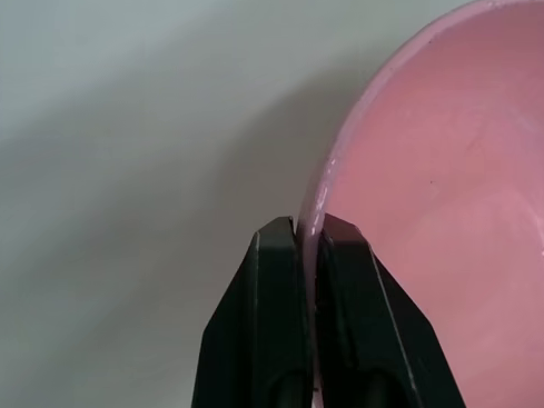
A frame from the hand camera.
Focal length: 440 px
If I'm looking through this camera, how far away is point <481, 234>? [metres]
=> About 0.137 m
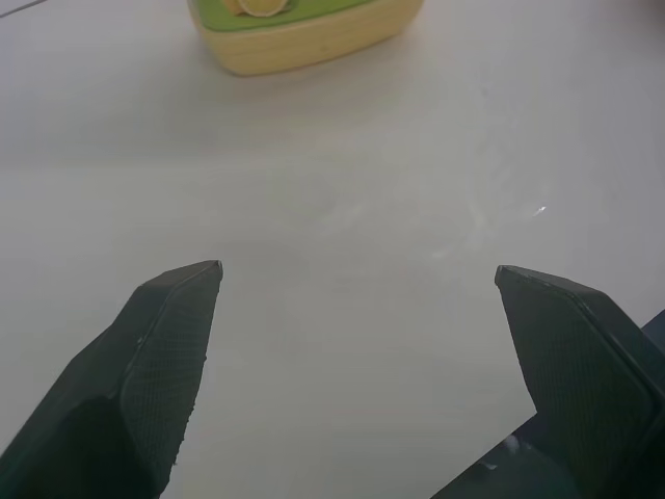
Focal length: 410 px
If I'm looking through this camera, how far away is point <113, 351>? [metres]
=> About 0.061 m
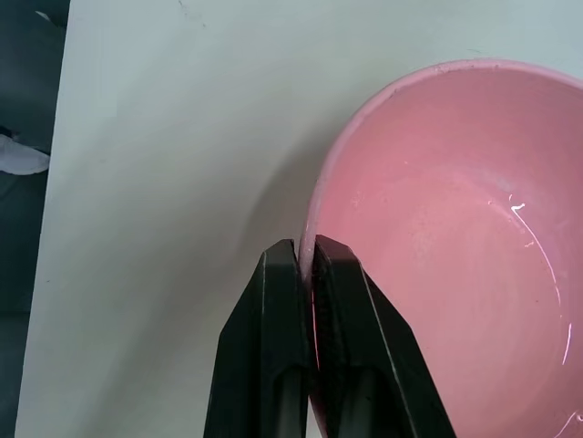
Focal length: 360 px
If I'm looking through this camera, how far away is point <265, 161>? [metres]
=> About 0.153 m
